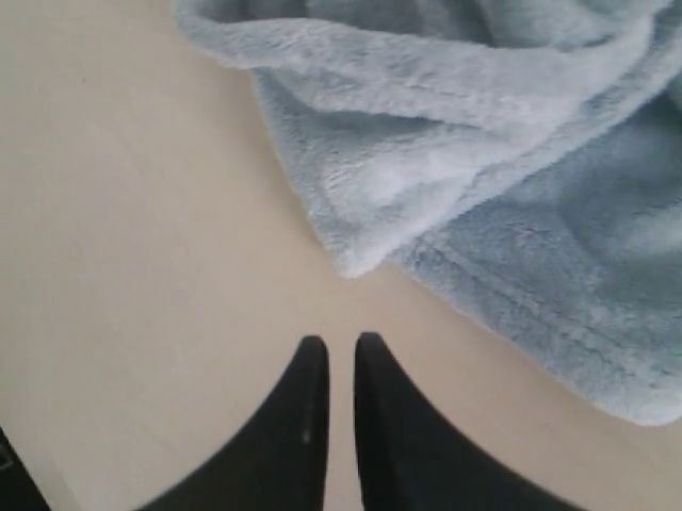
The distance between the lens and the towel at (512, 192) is 0.218 m.
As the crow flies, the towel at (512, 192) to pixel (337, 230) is 0.074 m.
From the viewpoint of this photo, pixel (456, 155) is 0.187 m away.
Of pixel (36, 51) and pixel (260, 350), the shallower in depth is pixel (260, 350).
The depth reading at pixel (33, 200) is 0.334 m.
